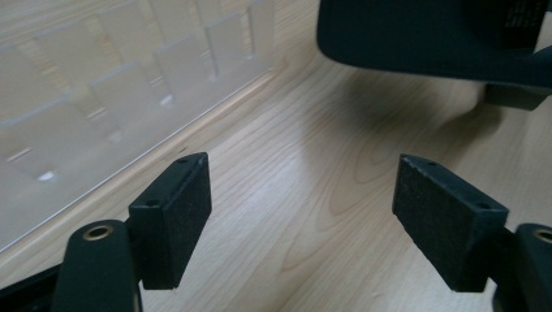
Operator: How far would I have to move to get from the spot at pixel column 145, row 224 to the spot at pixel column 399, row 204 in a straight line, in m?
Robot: 0.094m or so.
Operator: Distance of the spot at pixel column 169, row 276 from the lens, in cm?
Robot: About 7.9cm from the camera.
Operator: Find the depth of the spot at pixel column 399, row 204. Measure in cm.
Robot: 11.5cm from the camera.
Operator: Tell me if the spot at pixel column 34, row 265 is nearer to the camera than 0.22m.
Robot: yes
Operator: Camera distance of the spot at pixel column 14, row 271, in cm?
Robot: 14.1cm.
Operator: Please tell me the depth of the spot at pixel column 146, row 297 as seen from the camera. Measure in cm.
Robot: 16.0cm from the camera.
